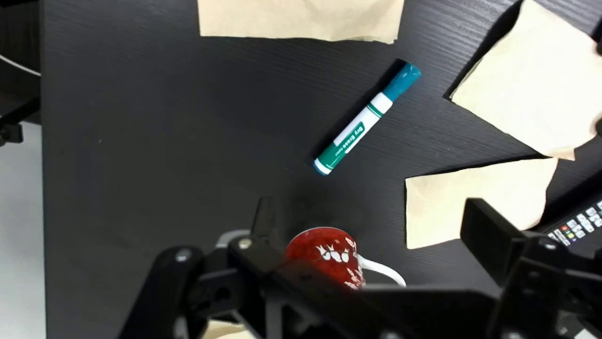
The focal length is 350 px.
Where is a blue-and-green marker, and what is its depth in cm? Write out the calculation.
Pixel: (363, 122)
Endpoints: (317, 171), (414, 66)
Size in pixels = √((414 − 317)² + (171 − 66)²) = 143 px
Actual size ≈ 13.2 cm
Distance = focal length × actual size / size in pixels = 350 × 13.2 / 143 = 32.3 cm
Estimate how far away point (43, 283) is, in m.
0.643
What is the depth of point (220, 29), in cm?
29.0
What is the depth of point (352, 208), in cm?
40.6
